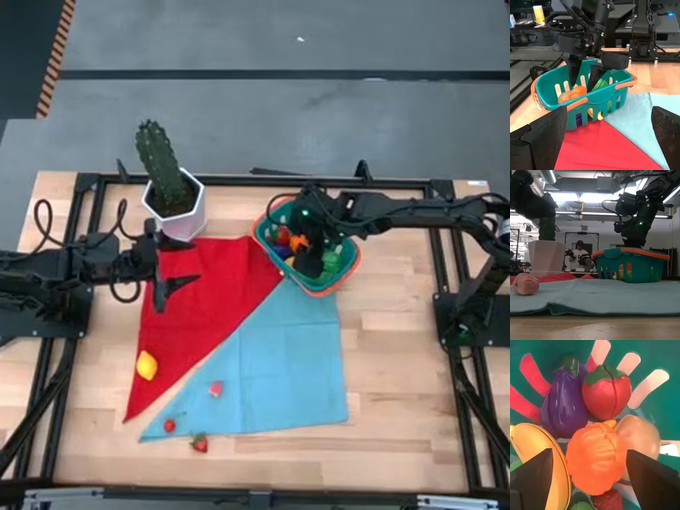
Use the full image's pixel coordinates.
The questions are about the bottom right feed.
In the photo, the eggplant at <560, 397> is found to the left of the gripper.
Taken left-right from the claw, the strawberry at <605, 391> is located 0.016 metres right.
Measured in the wrist cam image, the banana at <559, 479>'s vertical distance from the end effector's aim line is 0.027 metres down.
Along its own axes, the gripper should go toward the peach-coloured fruit at <641, 436> by 0.045 metres right and 0.004 metres up.
In the eye-in-hand camera, the up/down gap between the gripper's aim and the eggplant at <560, 397> is 0.033 metres up.
The lateral move that lines the hand up with the banana at <559, 479> is 0.022 metres left.
Looking through the wrist camera, the vertical separation between the gripper's forward line and the strawberry at <605, 391> is 0.038 metres up.
